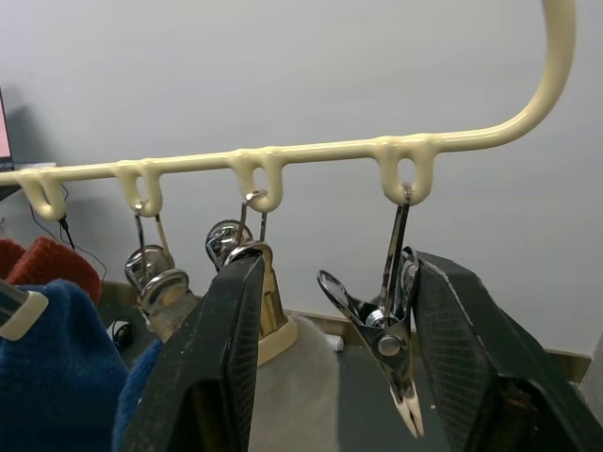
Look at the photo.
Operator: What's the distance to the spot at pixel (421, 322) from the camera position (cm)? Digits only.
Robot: 9.3
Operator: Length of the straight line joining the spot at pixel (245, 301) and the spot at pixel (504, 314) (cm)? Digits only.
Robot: 5.1
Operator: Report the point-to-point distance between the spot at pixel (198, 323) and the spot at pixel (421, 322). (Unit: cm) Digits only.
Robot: 5.5
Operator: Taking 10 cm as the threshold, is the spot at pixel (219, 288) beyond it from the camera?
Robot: no
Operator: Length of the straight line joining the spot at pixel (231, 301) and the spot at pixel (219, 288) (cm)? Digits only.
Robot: 0.7
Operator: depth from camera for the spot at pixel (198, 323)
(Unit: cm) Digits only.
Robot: 7.0
